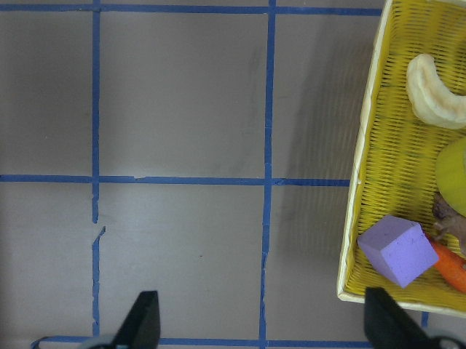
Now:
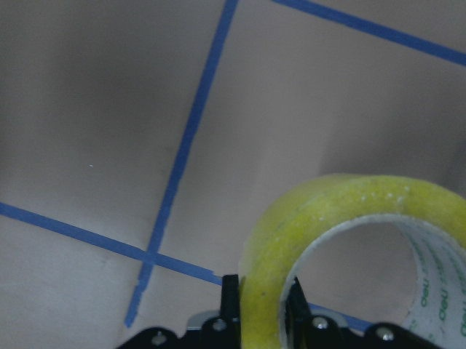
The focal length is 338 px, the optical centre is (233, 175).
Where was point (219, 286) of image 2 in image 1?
[140, 184]
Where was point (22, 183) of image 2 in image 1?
[11, 159]
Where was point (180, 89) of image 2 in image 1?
[82, 78]
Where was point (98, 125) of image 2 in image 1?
[43, 112]
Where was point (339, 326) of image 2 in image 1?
on the gripper
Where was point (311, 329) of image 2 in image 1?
on the gripper
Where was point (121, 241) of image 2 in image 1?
[76, 174]
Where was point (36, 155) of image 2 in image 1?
[14, 140]
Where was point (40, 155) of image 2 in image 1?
[16, 139]
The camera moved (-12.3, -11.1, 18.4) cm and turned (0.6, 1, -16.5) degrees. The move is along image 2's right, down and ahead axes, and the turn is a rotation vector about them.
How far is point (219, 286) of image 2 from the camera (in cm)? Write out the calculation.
In image 1: (140, 184)
Lens distortion: small
Without the rotation = (140, 184) rotated by (-0.6, -1, 16.5) degrees = (134, 160)
Disparity in y = 160 − 286 = -126 px
Pixels from centre = 160 − 175 = -15 px
Depth = (focal length × move down − pixels from centre × move ahead) ÷ disparity = (338 × (-11.1) − (-15) × 18.4) ÷ (-126) = (-3751.8 − (-276)) ÷ (-126) = -3475.8 ÷ (-126) = 27.6 cm
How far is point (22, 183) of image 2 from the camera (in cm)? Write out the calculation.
In image 1: (11, 159)
Lens distortion: small
Without the rotation = (11, 159) rotated by (-0.6, -1, 16.5) degrees = (16, 98)
Disparity in y = 98 − 183 = -85 px
Pixels from centre = 98 − 175 = -77 px
Depth = (focal length × move down − pixels from centre × move ahead) ÷ disparity = (338 × (-11.1) − (-77) × 18.4) ÷ (-85) = (-3751.8 − (-1416.8)) ÷ (-85) = -2335 ÷ (-85) = 27.5 cm
